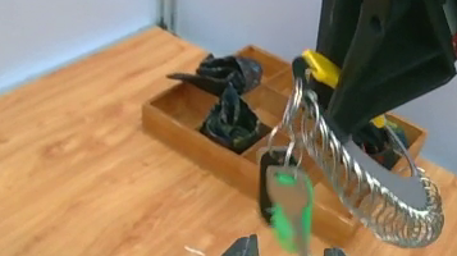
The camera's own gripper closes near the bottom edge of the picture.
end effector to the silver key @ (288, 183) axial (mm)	71
